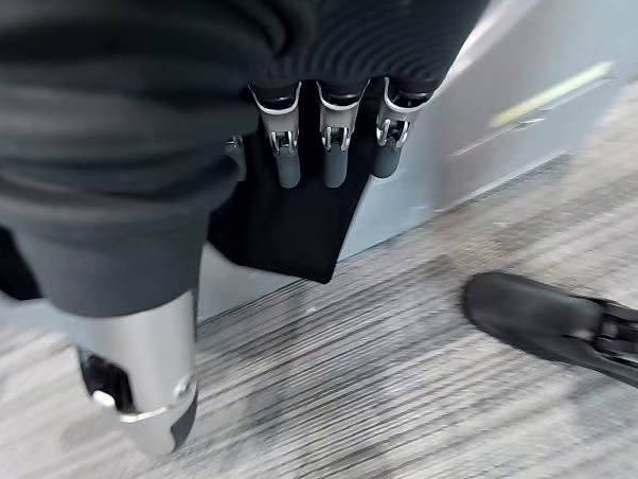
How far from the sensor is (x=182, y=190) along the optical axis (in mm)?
61

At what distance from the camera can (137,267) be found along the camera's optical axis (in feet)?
0.209

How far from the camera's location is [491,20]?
6.17 inches

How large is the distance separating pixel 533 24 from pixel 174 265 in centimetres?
19.7

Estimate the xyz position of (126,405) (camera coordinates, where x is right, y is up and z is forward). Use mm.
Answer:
(-55, -48, 92)

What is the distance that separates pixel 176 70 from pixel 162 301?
0.152 ft

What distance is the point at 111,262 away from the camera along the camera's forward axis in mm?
61

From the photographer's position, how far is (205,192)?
2.54 inches

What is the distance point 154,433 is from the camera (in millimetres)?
102

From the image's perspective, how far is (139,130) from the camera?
4.9cm

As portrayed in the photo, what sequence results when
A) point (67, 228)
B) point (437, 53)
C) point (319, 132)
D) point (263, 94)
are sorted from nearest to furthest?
1. point (67, 228)
2. point (437, 53)
3. point (263, 94)
4. point (319, 132)

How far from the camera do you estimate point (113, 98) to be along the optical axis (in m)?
0.045

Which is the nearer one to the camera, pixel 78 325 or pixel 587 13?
pixel 78 325

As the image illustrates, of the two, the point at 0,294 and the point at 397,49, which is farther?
the point at 0,294

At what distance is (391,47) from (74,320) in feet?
0.285

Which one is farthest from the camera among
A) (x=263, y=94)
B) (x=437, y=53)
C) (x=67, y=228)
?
(x=263, y=94)

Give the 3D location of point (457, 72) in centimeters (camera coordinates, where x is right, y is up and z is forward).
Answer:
(7.0, 8.4, 17.6)

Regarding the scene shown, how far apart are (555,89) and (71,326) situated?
28.0cm

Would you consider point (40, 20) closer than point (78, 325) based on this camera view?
Yes

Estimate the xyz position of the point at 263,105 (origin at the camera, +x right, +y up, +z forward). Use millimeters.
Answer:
(-19, 46, 118)

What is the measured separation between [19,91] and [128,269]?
1.33 inches

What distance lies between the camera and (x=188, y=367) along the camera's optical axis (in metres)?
0.091

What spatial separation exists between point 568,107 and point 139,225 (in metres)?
0.299
